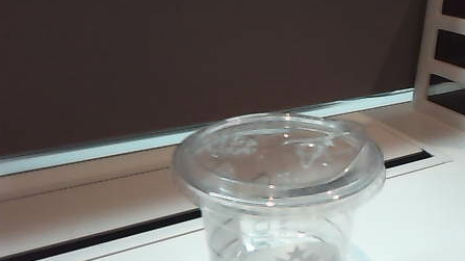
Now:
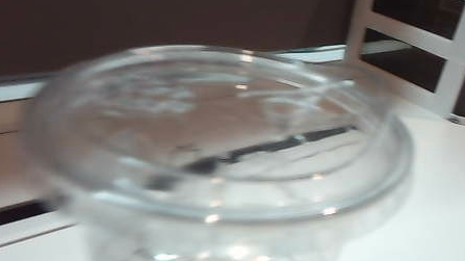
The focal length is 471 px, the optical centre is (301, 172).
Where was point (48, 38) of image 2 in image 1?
[181, 103]
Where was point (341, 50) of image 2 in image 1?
[411, 92]
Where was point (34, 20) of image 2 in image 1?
[173, 91]
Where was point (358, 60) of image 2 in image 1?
[425, 101]
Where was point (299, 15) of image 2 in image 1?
[369, 68]
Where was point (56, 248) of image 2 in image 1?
[187, 244]
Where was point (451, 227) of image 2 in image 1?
out of view
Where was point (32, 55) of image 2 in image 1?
[171, 116]
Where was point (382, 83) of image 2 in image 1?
[446, 120]
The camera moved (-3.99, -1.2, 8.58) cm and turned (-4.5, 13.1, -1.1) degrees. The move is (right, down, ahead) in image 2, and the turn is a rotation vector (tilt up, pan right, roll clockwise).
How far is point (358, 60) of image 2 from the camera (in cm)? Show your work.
In image 1: (425, 101)
Lens distortion: small
Corrected for the turn = (425, 101) rotated by (4.5, -13.1, 1.1) degrees = (317, 67)
Disparity in x = 317 - 358 = -41 px
Pixels from centre = 317 - 301 = 16 px
Depth = (focal length * move right - pixels from centre * move ahead) / disparity = (471 * (-3.99) - 16 * 8.58) / (-41) = (-1879.29 - 137.28) / (-41) = -2016.57 / (-41) = 49.2 cm
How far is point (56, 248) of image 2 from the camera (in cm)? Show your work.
In image 1: (187, 244)
Lens distortion: small
Corrected for the turn = (187, 244) rotated by (4.5, -13.1, 1.1) degrees = (65, 208)
Disparity in y = 208 - 248 = -40 px
Pixels from centre = 208 - 172 = 36 px
Depth = (focal length * move down - pixels from centre * move ahead) / disparity = (471 * (-1.2) - 36 * 8.58) / (-40) = (-565.2 - 308.88) / (-40) = -874.08 / (-40) = 21.9 cm
